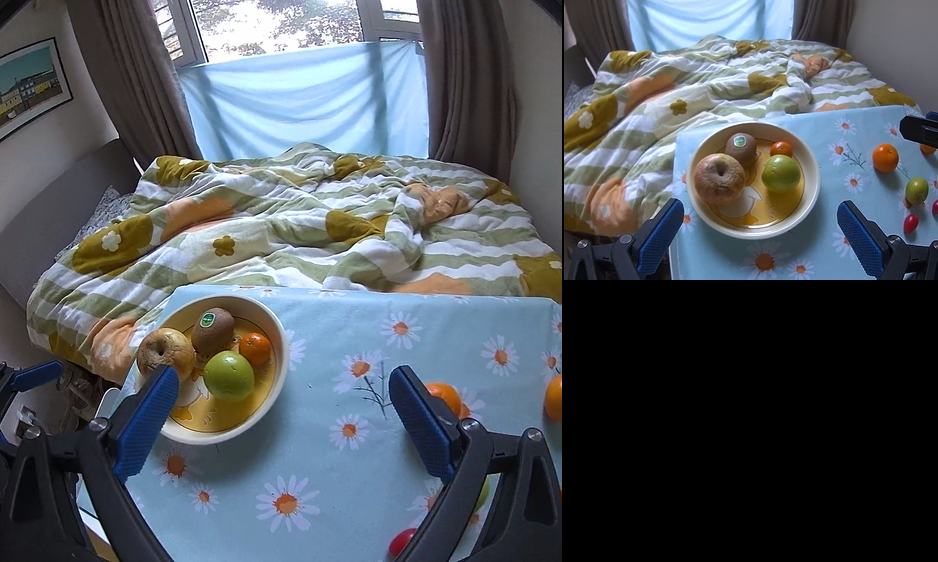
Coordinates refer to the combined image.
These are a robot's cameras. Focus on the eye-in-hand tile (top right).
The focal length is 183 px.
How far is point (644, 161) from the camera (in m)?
0.52
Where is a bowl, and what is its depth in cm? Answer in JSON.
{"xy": [809, 181], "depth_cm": 27.0}
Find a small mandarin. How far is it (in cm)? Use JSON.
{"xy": [781, 148], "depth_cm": 28.4}
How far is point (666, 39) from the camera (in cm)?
111.6
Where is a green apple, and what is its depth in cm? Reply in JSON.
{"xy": [781, 173], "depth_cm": 23.8}
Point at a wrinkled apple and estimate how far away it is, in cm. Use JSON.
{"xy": [720, 179], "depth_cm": 22.0}
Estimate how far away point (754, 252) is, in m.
0.22
